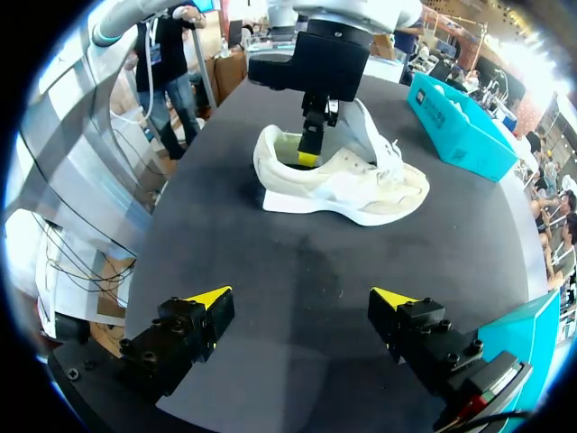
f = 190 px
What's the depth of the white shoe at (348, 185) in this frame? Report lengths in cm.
23.9cm
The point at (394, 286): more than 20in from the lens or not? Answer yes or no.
no
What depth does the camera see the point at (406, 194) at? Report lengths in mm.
251mm
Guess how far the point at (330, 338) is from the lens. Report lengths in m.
0.214m
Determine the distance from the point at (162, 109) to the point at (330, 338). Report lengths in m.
1.434m
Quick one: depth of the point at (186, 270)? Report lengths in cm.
24.9cm
